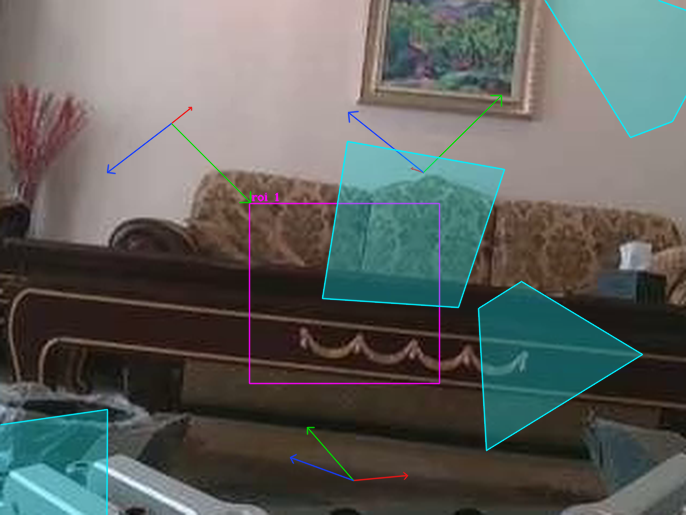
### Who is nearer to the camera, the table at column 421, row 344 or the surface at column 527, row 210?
The table at column 421, row 344 is nearer.

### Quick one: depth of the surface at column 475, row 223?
I'd say 3.52m.

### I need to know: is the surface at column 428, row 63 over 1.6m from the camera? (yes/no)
Yes.

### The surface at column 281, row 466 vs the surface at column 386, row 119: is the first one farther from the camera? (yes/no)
No.

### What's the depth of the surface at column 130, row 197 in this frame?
About 3.91m.

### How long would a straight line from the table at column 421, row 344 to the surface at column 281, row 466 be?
They're about 0.73m apart.

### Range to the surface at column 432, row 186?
The depth is 3.60m.

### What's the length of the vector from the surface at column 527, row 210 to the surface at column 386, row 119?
Around 0.79m, point to point.

